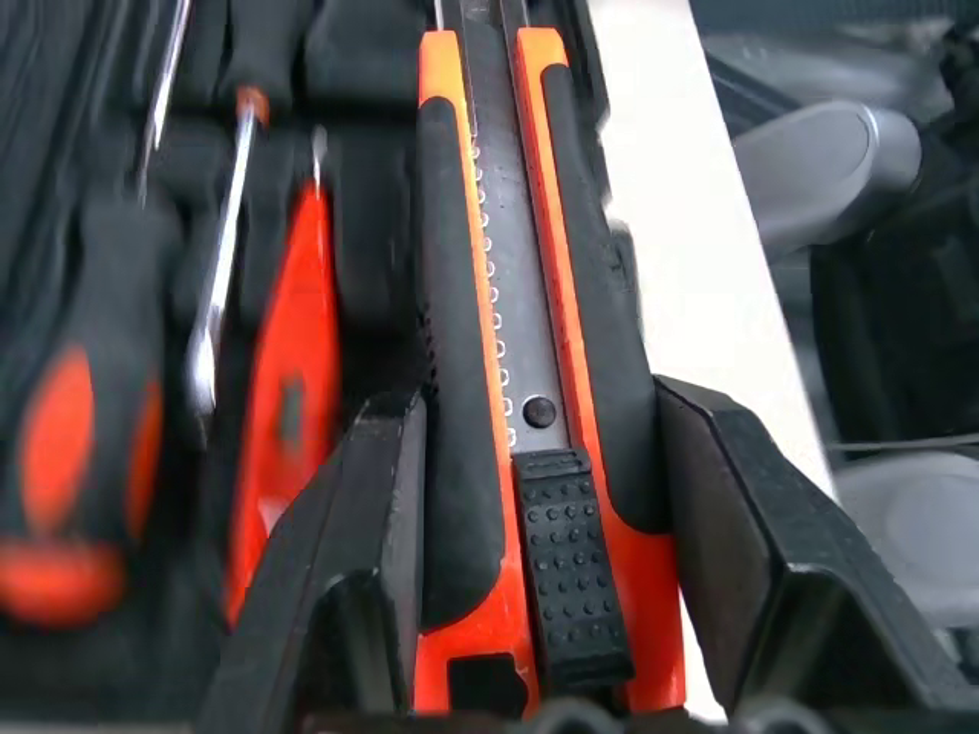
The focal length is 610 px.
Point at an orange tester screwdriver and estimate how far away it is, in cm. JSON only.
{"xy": [294, 412], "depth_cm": 12.8}
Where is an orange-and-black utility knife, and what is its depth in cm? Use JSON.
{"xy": [552, 597], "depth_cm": 7.9}
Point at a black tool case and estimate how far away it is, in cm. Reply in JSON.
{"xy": [80, 60], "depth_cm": 15.2}
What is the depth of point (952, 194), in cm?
35.6
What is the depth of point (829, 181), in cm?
36.7
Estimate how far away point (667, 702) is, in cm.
7.7
